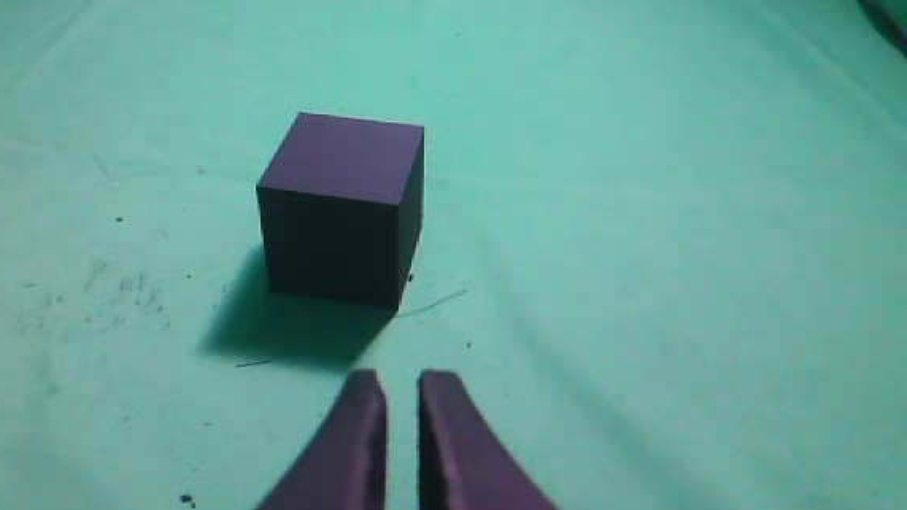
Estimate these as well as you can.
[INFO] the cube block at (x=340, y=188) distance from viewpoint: 0.29 meters.
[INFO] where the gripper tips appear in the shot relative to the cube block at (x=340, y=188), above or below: Below.
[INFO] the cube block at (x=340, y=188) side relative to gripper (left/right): Left.
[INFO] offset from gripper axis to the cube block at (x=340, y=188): 0.02 meters to the left and 0.04 meters down.
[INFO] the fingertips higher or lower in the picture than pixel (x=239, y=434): Higher.
